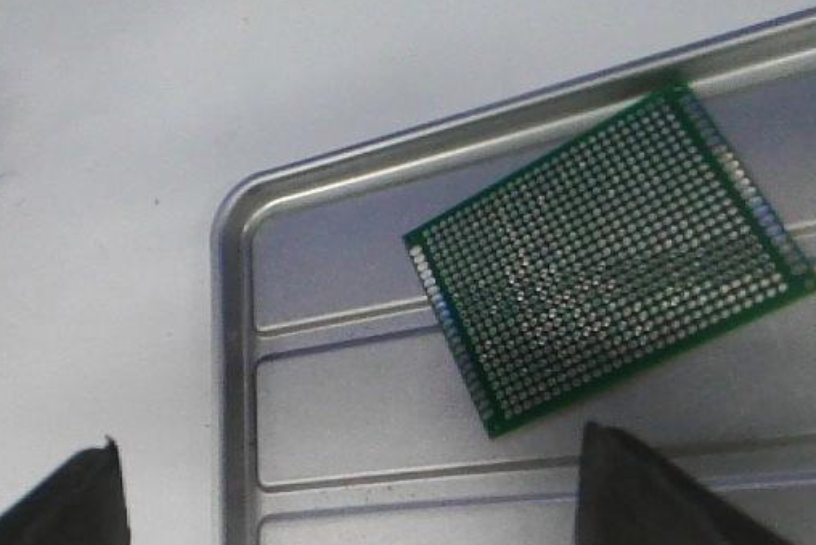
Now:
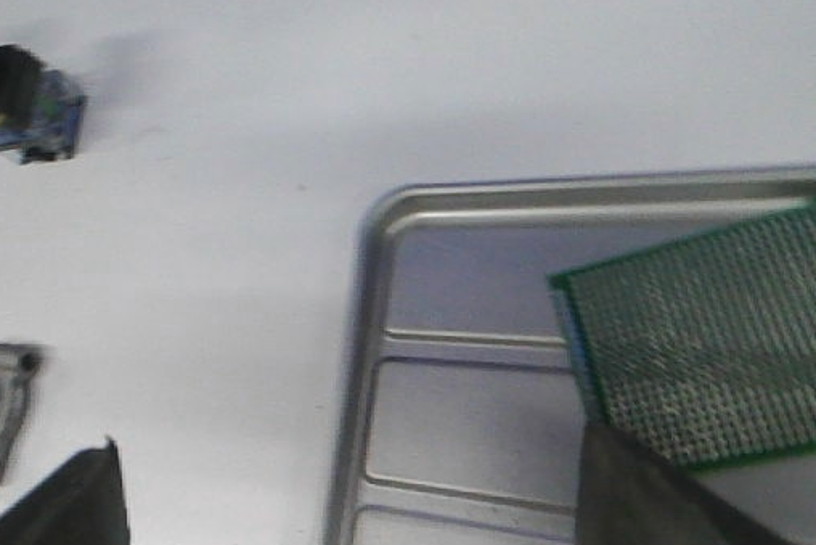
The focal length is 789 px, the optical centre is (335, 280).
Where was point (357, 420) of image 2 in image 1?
[242, 429]
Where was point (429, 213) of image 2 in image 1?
[279, 198]
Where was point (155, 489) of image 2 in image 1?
out of view
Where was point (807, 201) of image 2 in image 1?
[640, 99]
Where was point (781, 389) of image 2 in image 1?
[642, 295]
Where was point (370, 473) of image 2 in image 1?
[264, 482]
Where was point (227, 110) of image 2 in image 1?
[71, 141]
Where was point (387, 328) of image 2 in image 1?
[258, 327]
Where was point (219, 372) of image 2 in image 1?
[104, 411]
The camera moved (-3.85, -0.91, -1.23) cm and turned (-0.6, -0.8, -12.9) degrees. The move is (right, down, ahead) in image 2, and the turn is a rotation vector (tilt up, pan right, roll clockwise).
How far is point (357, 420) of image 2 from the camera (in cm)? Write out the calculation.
Same point in image 1: (242, 429)
Lens distortion: small
Without the rotation = (242, 429) rotated by (0.6, 0.8, 12.9) degrees = (223, 397)
Disparity in x = 223 - 357 = -134 px
Pixels from centre = 223 - 335 = -112 px
Depth = (focal length × move right - pixels from centre × move ahead) / disparity = (789 × (-3.85) - (-112) × (-1.23)) / (-134) = (-3037.65 - 137.76) / (-134) = -3175.41 / (-134) = 23.7 cm
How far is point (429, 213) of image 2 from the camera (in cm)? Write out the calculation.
Same point in image 1: (279, 198)
Lens distortion: small
Without the rotation = (279, 198) rotated by (0.6, 0.8, 12.9) degrees = (311, 181)
Disparity in x = 311 - 429 = -118 px
Pixels from centre = 311 - 335 = -24 px
Depth = (focal length × move right - pixels from centre × move ahead) / disparity = (789 × (-3.85) - (-24) × (-1.23)) / (-118) = (-3037.65 - 29.52) / (-118) = -3067.17 / (-118) = 26.0 cm
